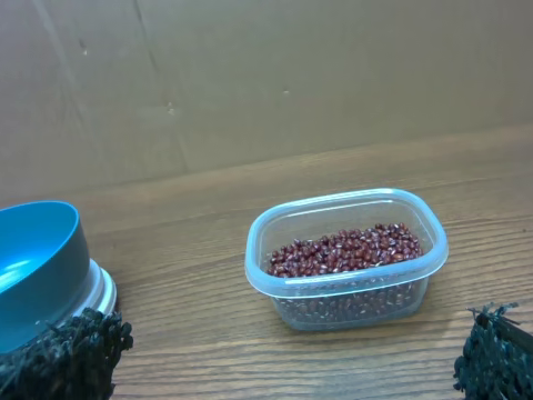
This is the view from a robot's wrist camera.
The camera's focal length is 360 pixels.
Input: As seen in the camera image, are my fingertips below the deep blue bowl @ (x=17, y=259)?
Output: Yes.
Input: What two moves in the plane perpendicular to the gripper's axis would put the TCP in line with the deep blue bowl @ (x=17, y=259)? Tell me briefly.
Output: You'd move 293mm left and 141mm down.
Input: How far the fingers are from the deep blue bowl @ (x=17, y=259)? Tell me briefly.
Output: Distance from the fingertips to the deep blue bowl: 402mm.
